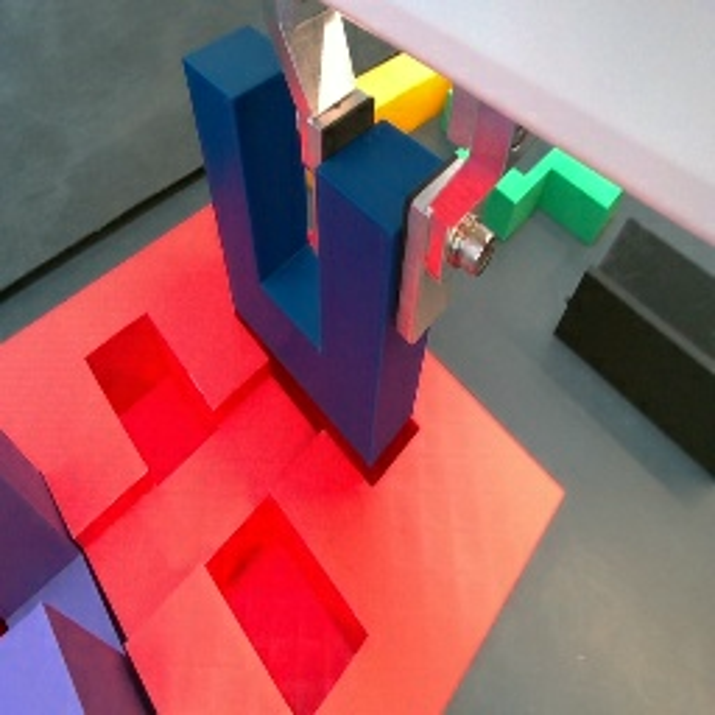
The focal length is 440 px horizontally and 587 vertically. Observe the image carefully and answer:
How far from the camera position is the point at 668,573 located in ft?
0.784

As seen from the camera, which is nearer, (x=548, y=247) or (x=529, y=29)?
(x=529, y=29)

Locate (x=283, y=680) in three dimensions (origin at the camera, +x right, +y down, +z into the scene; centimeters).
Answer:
(-3.0, 10.9, 19.7)

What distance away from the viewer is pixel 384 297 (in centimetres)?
13.1

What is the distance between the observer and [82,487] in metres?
0.186

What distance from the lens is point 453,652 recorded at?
167 mm

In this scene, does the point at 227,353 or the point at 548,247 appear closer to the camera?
the point at 227,353

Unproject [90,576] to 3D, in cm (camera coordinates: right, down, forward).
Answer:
(-10.7, 6.7, 18.0)

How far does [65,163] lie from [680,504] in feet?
1.430

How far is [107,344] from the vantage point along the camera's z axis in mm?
222

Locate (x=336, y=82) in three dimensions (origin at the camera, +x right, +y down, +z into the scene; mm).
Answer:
(-4, -63, 130)

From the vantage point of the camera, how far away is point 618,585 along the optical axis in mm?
235

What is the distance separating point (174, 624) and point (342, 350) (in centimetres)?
10.1

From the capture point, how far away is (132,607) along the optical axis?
0.574ft

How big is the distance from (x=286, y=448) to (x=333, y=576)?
0.054m

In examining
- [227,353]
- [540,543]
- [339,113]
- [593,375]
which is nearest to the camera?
[339,113]

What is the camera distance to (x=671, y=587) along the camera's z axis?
0.236 meters

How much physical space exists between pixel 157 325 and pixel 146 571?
0.306 feet

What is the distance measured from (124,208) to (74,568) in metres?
0.220

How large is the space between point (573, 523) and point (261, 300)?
19.8 centimetres

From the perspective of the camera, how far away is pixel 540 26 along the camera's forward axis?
6.3 cm

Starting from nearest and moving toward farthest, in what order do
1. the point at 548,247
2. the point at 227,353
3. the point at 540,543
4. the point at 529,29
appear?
1. the point at 529,29
2. the point at 227,353
3. the point at 540,543
4. the point at 548,247

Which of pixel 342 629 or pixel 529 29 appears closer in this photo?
pixel 529 29
